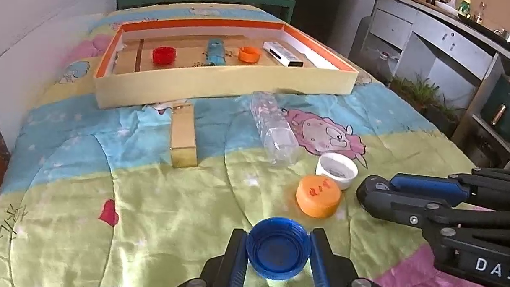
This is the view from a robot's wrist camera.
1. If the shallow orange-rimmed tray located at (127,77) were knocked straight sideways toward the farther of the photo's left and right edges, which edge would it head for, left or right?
right
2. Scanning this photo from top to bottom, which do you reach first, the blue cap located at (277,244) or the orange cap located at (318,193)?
the orange cap
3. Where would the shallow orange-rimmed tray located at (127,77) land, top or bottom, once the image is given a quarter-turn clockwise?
top
